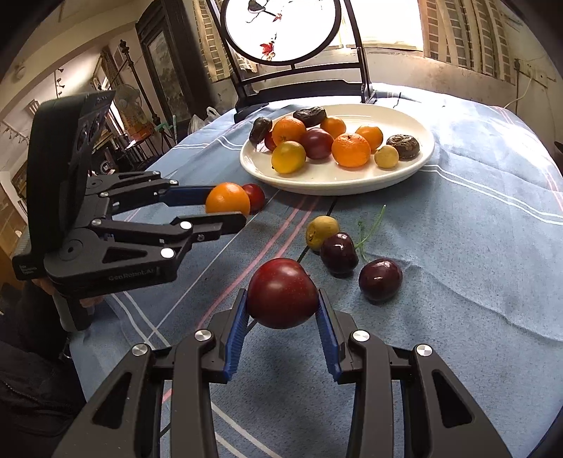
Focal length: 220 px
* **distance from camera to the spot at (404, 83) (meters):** 0.731
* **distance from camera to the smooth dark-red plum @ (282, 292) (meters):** 0.100
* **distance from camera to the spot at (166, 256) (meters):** 0.098
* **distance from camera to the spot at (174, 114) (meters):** 1.526
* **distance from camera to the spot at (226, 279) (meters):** 0.178
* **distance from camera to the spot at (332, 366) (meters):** 0.071
